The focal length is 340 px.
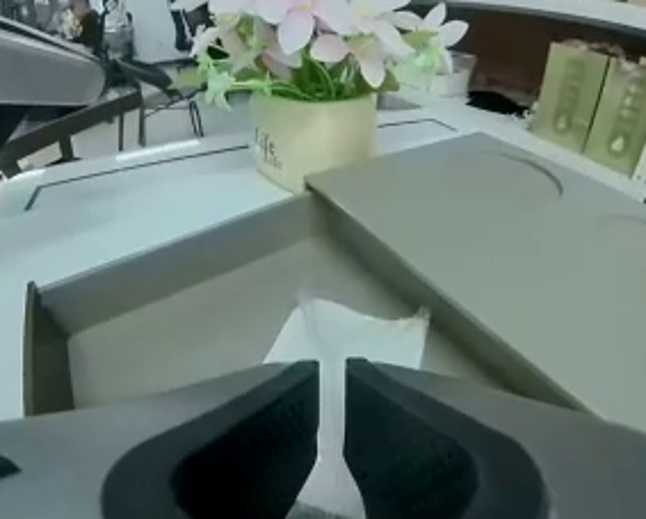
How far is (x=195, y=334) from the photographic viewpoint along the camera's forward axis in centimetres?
17.0

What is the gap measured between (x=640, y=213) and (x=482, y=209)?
116 millimetres

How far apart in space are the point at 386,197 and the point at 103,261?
0.190 meters

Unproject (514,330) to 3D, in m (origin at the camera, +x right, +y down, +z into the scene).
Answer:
(0.069, 0.027, 0.117)

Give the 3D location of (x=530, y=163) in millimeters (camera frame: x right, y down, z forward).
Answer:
(157, -68, 229)

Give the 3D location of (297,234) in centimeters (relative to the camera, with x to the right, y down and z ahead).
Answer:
(-1.6, -1.6, 21.9)

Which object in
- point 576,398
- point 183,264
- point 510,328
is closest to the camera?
point 576,398

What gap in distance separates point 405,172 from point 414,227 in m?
0.061

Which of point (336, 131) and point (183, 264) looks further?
point (336, 131)

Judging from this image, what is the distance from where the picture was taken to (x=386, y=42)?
18.6 centimetres

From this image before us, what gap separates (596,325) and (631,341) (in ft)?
0.050

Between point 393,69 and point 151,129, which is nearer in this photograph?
point 393,69

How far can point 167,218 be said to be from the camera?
0.840 ft

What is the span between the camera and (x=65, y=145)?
1174 mm

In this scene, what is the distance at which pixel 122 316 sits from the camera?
17.5 cm

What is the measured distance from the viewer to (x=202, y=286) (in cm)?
19.5

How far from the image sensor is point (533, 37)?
1252mm

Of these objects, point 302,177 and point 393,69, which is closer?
point 393,69

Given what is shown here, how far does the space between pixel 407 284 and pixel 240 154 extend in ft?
0.870

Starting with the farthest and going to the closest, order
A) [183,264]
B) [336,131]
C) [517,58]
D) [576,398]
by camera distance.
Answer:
[517,58] → [336,131] → [183,264] → [576,398]

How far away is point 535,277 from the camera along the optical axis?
0.136 m

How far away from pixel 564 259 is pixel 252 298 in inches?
6.32

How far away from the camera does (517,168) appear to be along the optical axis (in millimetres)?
221
